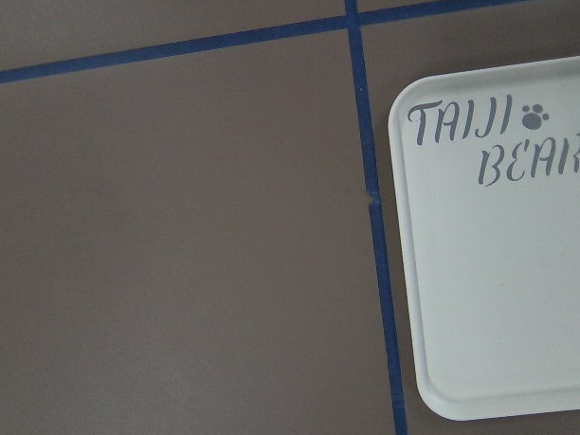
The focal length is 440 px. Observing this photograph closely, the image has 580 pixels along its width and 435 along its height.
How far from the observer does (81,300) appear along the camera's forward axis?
370 millimetres

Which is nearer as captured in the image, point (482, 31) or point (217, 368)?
point (482, 31)

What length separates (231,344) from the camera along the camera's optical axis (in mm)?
364

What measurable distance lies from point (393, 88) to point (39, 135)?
28.6 centimetres

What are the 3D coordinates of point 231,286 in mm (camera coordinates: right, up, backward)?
(-47, -56, -360)

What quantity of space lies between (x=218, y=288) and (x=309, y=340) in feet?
0.280

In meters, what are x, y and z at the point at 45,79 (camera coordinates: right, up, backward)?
(-0.197, 0.111, -0.355)

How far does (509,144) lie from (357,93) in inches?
4.74

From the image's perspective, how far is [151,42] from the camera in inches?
13.62

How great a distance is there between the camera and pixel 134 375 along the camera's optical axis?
0.372m

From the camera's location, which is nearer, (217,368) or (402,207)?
(402,207)

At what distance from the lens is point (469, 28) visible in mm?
328

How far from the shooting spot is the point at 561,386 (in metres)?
0.345

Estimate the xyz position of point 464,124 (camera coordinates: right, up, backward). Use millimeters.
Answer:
(132, 70, -332)

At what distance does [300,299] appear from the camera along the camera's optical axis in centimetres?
35.6

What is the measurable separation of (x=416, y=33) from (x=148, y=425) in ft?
1.264

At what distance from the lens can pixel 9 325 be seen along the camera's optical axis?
37.6cm

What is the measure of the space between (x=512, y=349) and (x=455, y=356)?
0.044m

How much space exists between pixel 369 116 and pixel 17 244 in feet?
1.008

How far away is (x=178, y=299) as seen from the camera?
364mm

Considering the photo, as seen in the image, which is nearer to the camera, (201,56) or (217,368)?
(201,56)
